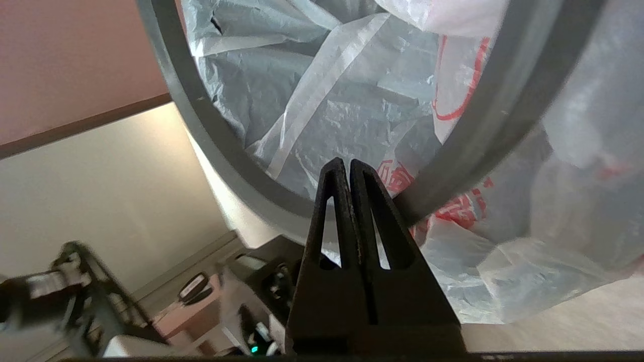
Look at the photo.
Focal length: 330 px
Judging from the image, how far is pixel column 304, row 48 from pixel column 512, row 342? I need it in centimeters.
~54.2 centimeters
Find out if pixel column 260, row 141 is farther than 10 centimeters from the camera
yes
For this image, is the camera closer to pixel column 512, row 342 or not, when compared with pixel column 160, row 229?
yes
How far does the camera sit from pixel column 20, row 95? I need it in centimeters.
~50.5 centimeters
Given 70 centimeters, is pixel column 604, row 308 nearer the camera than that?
yes
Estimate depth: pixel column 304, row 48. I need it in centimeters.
~23.4 centimeters
